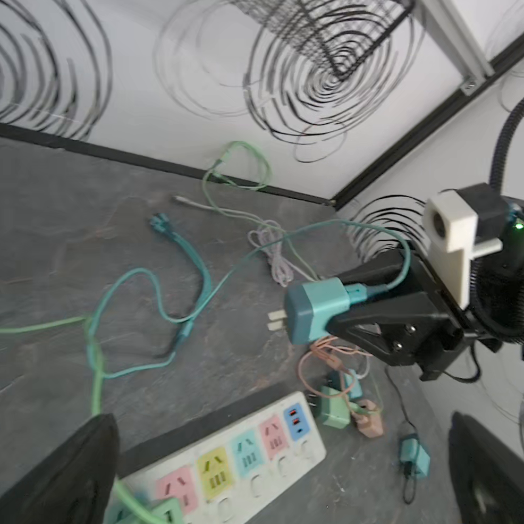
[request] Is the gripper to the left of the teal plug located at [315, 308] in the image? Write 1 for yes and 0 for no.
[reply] 1
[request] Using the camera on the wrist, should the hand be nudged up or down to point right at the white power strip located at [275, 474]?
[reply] down
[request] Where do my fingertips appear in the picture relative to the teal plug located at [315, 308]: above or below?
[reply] below
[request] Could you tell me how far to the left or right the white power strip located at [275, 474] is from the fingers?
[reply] 7 millimetres left
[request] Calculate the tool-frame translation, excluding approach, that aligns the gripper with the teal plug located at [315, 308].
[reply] 25 millimetres right, 78 millimetres down
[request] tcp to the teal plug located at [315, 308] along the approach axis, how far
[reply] 145 millimetres
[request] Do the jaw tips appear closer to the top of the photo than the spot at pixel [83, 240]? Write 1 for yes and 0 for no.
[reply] 0
